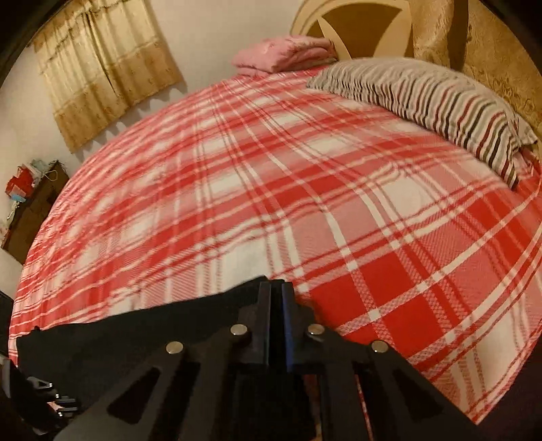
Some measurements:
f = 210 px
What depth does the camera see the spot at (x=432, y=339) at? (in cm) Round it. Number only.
9
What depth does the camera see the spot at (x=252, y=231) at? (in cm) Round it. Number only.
20
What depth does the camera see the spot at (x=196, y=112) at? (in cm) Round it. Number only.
65
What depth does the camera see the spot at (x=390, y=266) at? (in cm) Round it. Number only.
13
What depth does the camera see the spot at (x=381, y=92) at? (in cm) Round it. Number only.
34
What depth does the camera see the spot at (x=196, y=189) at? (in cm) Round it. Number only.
32
